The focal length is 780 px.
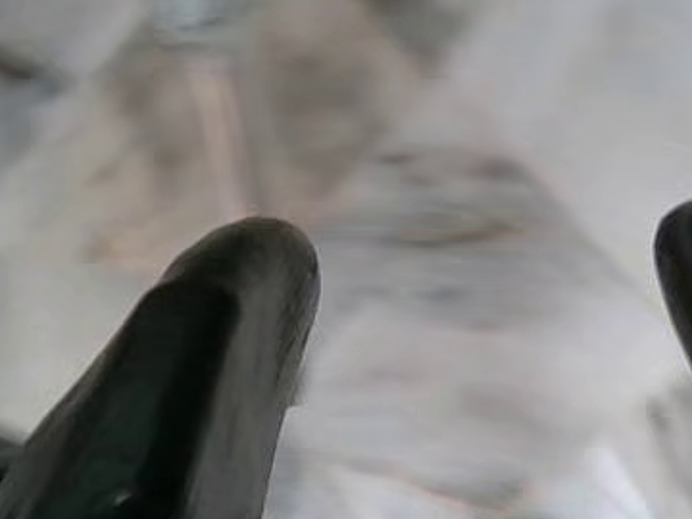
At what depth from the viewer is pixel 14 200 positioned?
0.861 m

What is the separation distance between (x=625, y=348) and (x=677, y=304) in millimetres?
575

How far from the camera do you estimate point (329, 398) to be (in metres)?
0.705

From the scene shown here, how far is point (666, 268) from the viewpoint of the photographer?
0.101 m

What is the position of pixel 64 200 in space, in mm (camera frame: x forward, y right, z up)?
(843, -292, 60)

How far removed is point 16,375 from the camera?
81.6 centimetres

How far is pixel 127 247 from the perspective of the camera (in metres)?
0.812

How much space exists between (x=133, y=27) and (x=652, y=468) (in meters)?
0.682

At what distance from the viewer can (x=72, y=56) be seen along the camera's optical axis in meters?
0.882

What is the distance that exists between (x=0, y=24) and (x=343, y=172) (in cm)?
44.6

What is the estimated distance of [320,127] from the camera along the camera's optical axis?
801 mm

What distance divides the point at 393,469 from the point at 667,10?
20.75 inches

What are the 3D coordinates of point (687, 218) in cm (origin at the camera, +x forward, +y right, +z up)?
(9.6, 4.3, 0.5)

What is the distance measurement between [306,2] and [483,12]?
18.5cm

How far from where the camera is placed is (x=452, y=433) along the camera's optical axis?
25.96 inches

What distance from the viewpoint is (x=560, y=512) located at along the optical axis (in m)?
0.614

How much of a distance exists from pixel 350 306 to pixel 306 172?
0.494 ft

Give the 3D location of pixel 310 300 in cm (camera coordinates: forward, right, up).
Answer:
(11.9, -0.5, -0.6)
